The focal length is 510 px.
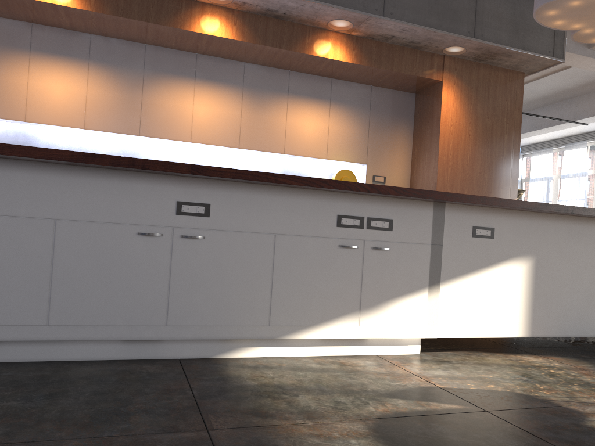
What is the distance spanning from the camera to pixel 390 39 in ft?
17.0

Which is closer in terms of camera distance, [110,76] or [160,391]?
[160,391]

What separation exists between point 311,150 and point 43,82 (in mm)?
2621

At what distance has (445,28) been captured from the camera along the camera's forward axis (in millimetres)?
4944

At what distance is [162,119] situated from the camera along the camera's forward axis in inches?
198

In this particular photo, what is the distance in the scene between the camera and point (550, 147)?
14805 millimetres

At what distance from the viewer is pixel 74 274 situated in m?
2.36

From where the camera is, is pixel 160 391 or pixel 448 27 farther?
pixel 448 27

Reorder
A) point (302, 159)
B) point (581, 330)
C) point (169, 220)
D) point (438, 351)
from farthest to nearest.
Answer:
1. point (302, 159)
2. point (581, 330)
3. point (438, 351)
4. point (169, 220)

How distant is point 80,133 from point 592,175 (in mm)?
12999

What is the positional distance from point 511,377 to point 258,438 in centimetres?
157

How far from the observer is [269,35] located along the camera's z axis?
191 inches

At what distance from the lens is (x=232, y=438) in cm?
162

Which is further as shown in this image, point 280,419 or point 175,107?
point 175,107

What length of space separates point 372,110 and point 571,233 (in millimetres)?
2995

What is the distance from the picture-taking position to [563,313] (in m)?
3.39

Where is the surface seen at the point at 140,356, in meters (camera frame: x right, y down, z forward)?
(-0.88, 0.60, 2.52)

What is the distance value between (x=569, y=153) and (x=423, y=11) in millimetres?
11050

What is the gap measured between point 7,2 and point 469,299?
432 centimetres

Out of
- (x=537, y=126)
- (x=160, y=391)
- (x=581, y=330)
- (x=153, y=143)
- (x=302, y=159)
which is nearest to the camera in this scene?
(x=160, y=391)

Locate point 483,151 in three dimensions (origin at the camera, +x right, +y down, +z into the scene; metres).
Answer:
(1.81, -0.91, 5.69)

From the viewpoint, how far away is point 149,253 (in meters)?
2.48

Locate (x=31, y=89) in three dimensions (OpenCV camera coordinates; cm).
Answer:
(-260, -130, 464)
